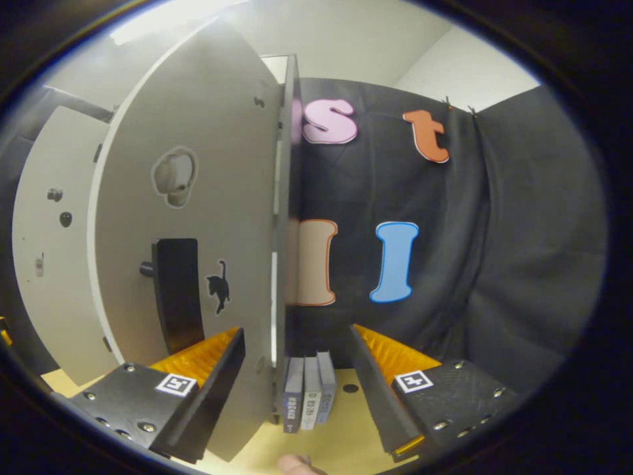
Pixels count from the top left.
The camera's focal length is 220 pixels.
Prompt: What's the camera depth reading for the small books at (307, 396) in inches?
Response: 12.5 inches

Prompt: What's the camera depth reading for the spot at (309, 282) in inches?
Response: 26.2 inches

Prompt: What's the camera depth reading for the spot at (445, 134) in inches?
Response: 25.3 inches

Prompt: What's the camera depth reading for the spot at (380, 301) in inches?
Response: 27.0 inches

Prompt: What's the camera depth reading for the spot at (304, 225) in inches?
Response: 25.3 inches

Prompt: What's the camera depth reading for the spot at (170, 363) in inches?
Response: 2.8 inches

